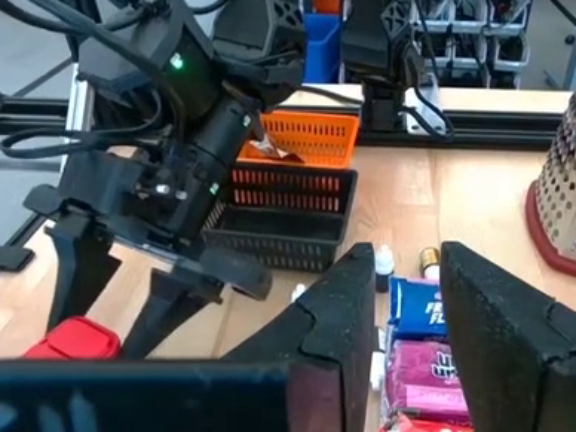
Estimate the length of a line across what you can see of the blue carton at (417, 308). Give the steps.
Physical size ≈ 3.2 cm
Edges: (417, 281), (417, 339)
Size in the image = 339 - 281 = 58 px
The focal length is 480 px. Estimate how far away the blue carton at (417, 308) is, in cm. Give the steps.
Distance from the camera = focal length × physical size / size in the image = 480 × 3.2 / 58 = 26.5 cm
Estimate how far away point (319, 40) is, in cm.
234.3
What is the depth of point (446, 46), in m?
2.28
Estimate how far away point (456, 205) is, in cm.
54.1
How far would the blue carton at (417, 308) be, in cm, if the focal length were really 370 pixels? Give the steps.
Distance from the camera = focal length × physical size / size in the image = 370 × 3.2 / 58 = 20.4 cm
